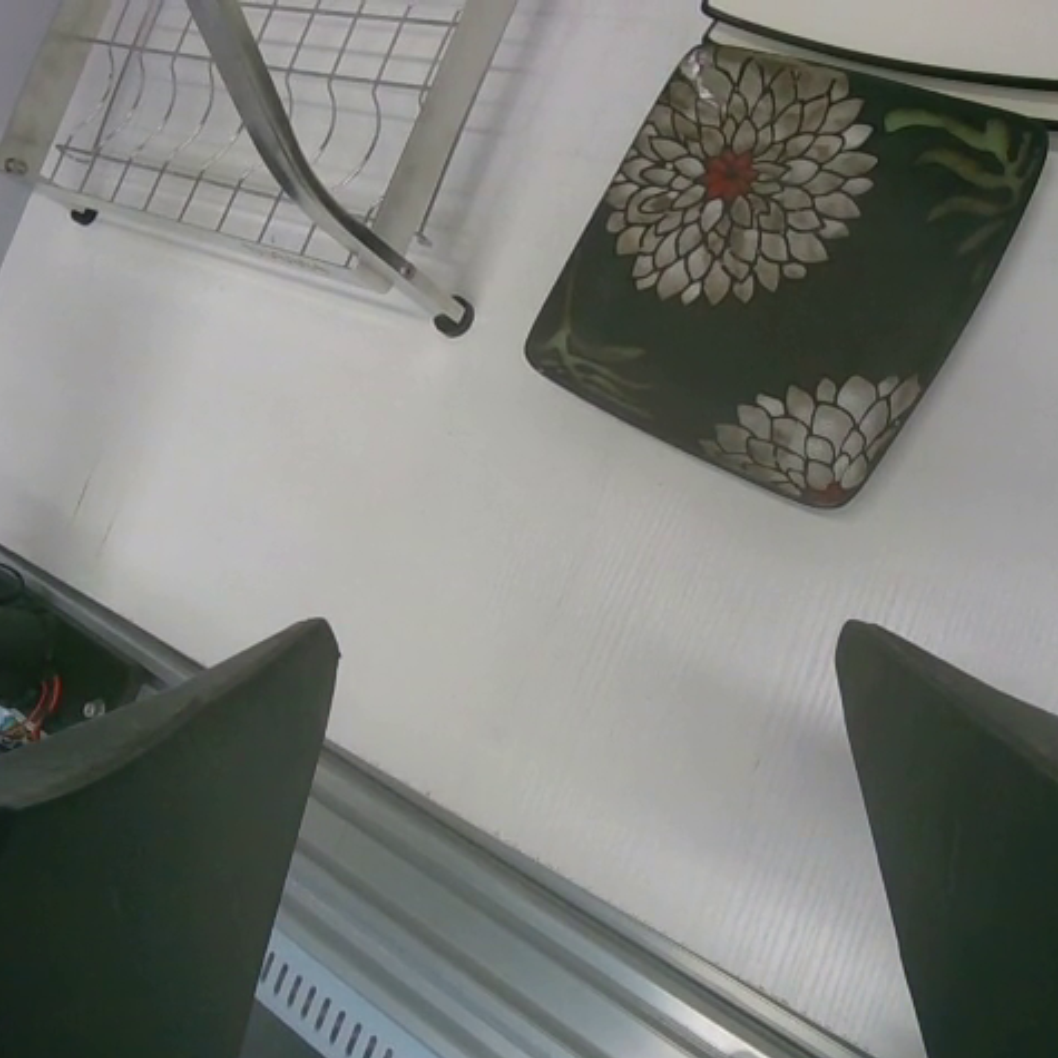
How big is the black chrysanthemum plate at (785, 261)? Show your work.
Real span ≈ 19.5 cm
Edge pixels: (683, 449), (881, 80)
Span in pixels = √((881 − 683)² + (449 − 80)²) = 419 px
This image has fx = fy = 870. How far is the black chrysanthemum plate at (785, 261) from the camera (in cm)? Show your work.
Depth = focal length × real span / span in pixels = 870 × 19.5 / 419 = 40.5 cm
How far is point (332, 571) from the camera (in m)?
0.510
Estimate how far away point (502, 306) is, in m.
0.493
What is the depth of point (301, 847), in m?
0.480
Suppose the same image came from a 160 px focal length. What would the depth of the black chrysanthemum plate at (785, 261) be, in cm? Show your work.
Depth = focal length × real span / span in pixels = 160 × 19.5 / 419 = 7.4 cm
